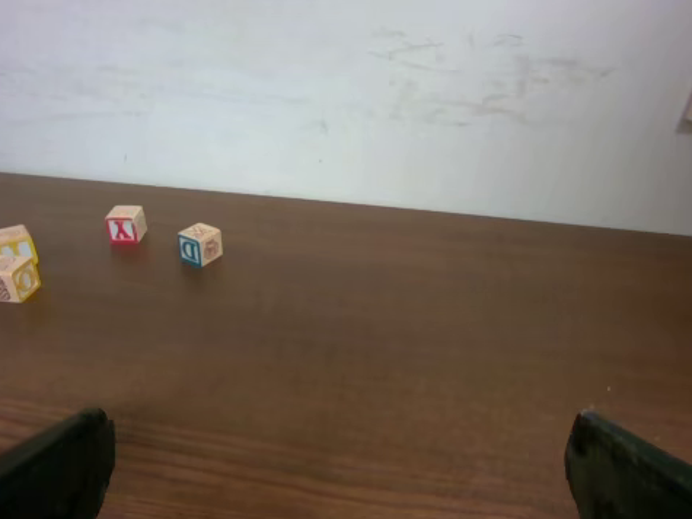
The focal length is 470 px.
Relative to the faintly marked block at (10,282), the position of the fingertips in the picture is lower.
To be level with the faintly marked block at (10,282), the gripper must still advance 10.8 inches.
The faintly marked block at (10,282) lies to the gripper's left.
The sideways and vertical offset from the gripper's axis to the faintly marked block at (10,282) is 10.8 inches to the left and 4.2 inches down.
